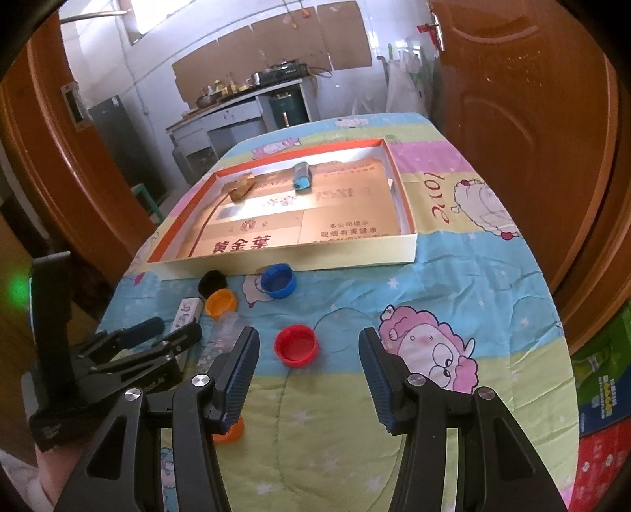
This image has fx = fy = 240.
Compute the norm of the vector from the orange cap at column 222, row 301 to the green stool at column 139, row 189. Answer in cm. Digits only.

160.5

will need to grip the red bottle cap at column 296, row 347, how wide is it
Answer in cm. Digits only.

3.1

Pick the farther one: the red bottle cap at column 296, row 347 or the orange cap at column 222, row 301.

orange cap

